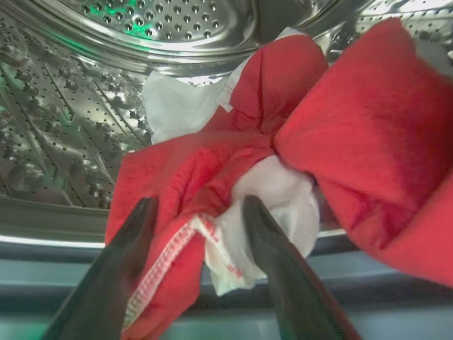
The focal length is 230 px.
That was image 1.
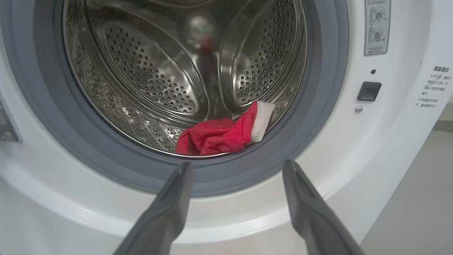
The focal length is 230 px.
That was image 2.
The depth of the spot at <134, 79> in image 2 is 63 cm.
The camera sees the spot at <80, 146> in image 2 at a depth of 28 cm.
